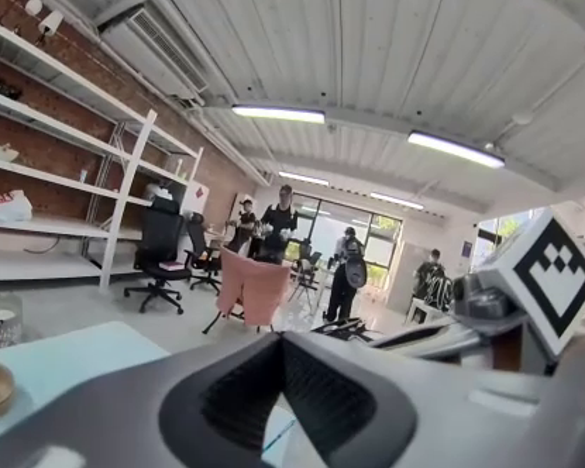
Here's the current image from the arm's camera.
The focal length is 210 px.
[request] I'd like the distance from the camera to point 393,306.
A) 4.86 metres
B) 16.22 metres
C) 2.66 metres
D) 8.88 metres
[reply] A
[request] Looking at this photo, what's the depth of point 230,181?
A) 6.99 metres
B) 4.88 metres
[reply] B
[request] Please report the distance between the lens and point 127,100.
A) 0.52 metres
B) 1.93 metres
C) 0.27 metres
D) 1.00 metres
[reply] B
